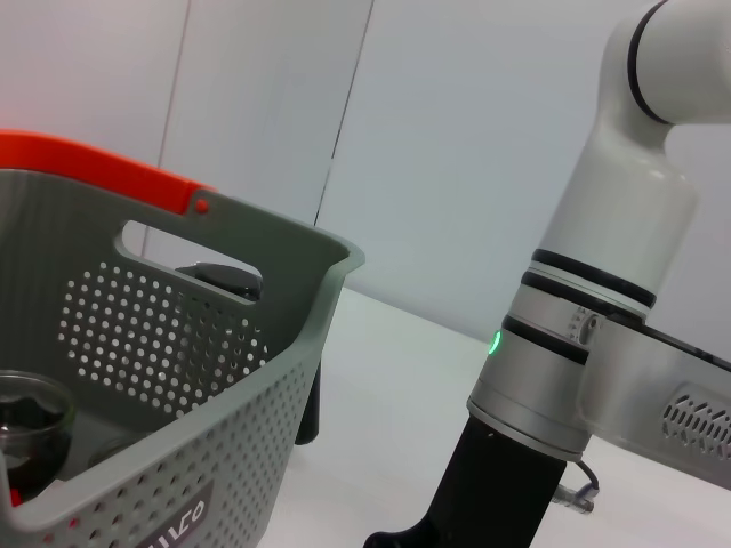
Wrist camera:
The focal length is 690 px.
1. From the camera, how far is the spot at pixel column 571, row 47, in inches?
32.8 inches.
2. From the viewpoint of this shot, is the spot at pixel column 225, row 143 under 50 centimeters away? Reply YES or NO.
NO.
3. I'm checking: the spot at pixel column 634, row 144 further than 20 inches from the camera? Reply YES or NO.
NO.
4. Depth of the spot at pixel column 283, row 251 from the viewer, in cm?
43.2 centimeters.
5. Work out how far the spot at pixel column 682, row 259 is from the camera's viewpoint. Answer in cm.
82.7 centimeters.
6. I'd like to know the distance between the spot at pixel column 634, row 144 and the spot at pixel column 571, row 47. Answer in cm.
55.5 centimeters.
